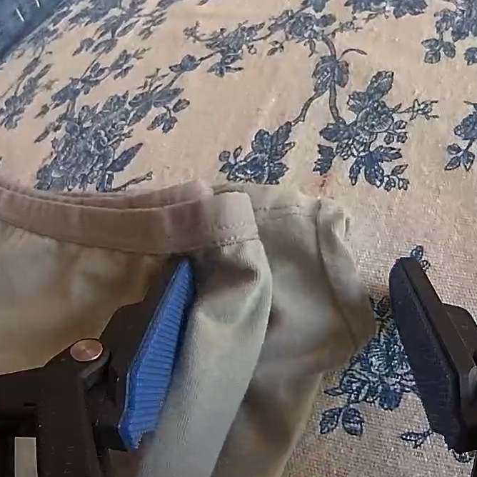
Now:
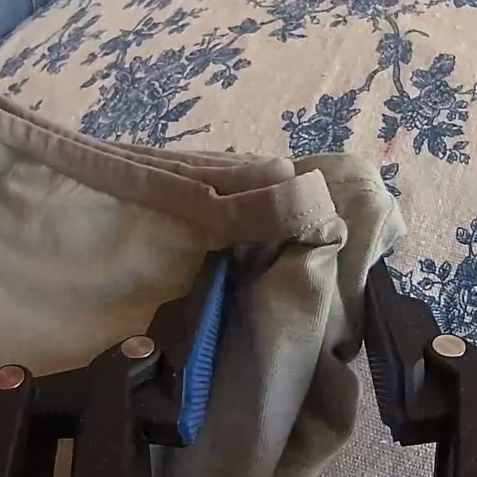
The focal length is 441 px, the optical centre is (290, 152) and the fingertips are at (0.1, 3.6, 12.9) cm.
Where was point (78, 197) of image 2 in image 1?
[26, 244]
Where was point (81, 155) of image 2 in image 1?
[27, 205]
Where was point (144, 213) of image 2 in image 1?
[82, 252]
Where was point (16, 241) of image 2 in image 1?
out of view
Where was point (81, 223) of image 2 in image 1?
[31, 269]
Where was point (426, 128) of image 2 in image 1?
[363, 155]
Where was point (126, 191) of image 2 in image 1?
[64, 232]
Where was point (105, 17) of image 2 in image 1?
[56, 65]
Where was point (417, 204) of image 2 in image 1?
[353, 239]
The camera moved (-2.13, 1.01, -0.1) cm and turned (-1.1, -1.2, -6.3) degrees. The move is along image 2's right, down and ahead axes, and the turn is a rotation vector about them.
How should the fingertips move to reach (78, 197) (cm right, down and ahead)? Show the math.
In image 1: (26, 244)
Lens distortion: too large to triangulate
Depth by eye ≈ 14.8 cm
Right of the camera ≈ -7.7 cm
Down from the camera ≈ 1.6 cm
Offset = (right, down, depth) − fingertips = (-7.7, 1.6, 14.8) − (0.1, 3.6, 12.9) = (-7.8, -2.0, 1.9) cm
Between the fingers? no
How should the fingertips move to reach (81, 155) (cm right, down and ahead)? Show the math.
In image 1: (27, 205)
Lens distortion: too large to triangulate
Depth by eye ≈ 14.8 cm
Right of the camera ≈ -7.6 cm
Down from the camera ≈ 0.1 cm
Offset = (right, down, depth) − fingertips = (-7.6, 0.1, 14.8) − (0.1, 3.6, 12.9) = (-7.7, -3.5, 1.9) cm
Between the fingers? no
